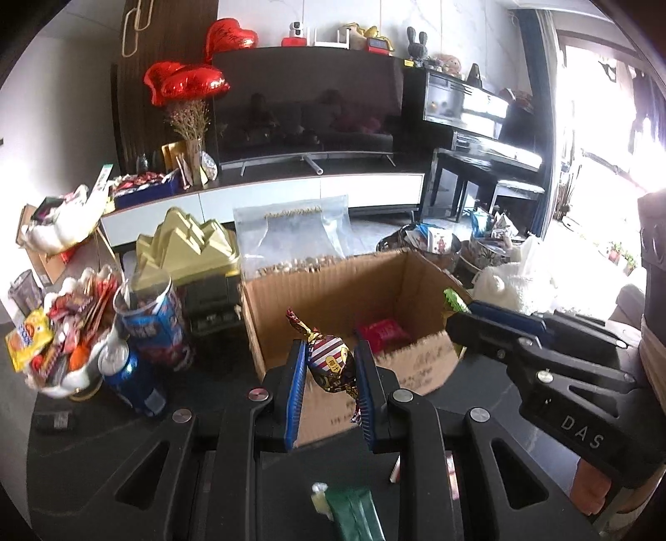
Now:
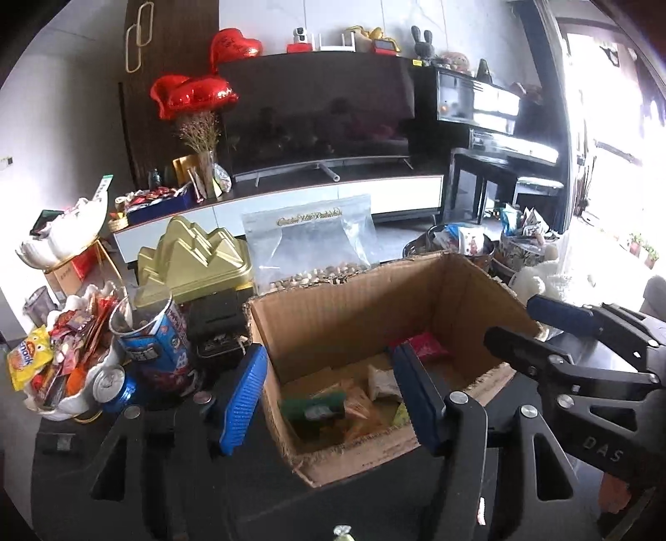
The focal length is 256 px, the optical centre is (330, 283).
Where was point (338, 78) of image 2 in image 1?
[329, 74]
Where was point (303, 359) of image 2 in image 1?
[283, 337]
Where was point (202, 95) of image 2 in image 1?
[195, 83]
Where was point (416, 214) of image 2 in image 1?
[396, 209]
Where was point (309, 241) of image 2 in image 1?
[291, 234]
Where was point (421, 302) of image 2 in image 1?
[386, 292]
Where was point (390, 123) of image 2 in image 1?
[377, 117]
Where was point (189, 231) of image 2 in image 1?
[185, 222]
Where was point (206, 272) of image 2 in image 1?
[199, 259]
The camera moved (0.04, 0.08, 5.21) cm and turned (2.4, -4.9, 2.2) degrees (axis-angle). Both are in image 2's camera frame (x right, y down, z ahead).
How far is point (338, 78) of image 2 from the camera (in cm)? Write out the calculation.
In image 1: (329, 74)
Lens distortion: too large to triangulate
Depth ≈ 112.4 cm
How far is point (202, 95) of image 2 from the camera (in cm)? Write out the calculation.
In image 1: (195, 83)
Lens distortion: too large to triangulate
Depth ≈ 83.0 cm
